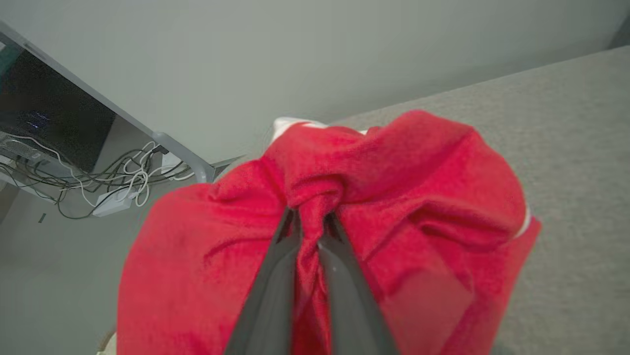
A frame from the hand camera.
what depth is point x=587, y=165 at

Around 5.0 inches

farther from camera: point x=579, y=287 than point x=531, y=119?

Nope

Tell me how far into the scene point x=529, y=109 sits, measured from the camera.

Around 6.2 inches

Estimate the distance between the camera and point x=521, y=81.

Around 6.8 inches

Need to know the nearer one: point x=584, y=133 or point x=464, y=109.

Point x=584, y=133

